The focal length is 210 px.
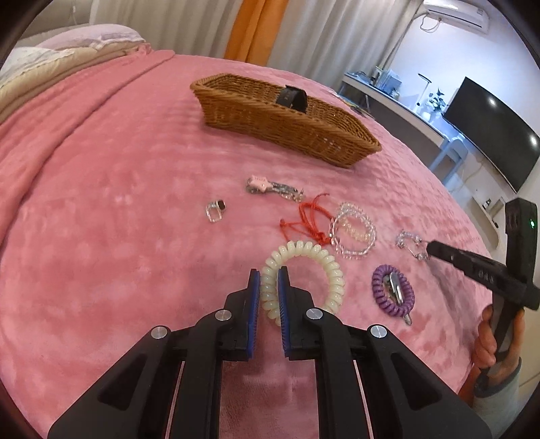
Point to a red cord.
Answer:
[305,221]

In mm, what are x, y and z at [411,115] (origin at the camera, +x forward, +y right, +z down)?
(1137, 1070, -815)

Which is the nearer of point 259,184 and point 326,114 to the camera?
point 259,184

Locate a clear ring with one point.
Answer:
(215, 209)

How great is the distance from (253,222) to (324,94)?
1000 mm

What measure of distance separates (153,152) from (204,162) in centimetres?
6.2

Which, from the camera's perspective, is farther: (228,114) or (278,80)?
(278,80)

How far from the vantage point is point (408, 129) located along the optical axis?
143.9 centimetres

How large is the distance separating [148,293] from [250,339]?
8.0 cm

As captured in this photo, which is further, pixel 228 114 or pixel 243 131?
pixel 243 131

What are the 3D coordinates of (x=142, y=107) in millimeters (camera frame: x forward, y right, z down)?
(265, -216, -198)

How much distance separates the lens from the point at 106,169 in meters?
0.157

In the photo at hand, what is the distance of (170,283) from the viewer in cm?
11.7

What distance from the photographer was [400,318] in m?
0.148

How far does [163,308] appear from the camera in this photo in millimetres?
105

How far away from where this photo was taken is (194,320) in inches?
4.20

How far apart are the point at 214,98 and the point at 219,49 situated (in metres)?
1.833

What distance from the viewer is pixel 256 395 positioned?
8.6 centimetres

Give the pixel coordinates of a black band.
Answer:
(293, 98)

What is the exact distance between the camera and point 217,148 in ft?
0.763

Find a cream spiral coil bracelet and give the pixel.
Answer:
(332, 270)

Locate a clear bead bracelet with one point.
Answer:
[354,232]

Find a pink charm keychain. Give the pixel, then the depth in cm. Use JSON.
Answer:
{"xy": [266, 185], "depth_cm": 20.1}
